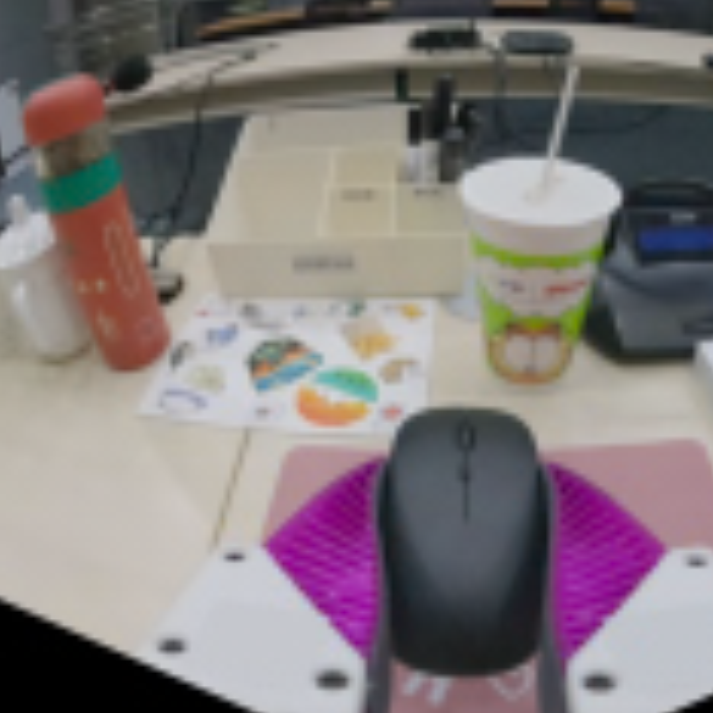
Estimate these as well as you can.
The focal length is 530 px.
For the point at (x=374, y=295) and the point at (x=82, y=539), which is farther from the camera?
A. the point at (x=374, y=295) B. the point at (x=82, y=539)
A
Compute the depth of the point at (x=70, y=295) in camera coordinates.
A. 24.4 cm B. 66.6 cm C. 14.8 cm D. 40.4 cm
D
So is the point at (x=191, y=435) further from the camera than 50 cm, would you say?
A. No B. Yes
A
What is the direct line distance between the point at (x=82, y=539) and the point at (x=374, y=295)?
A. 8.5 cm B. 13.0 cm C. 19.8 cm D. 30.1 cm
D
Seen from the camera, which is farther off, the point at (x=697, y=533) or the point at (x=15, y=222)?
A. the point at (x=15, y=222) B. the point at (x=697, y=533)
A
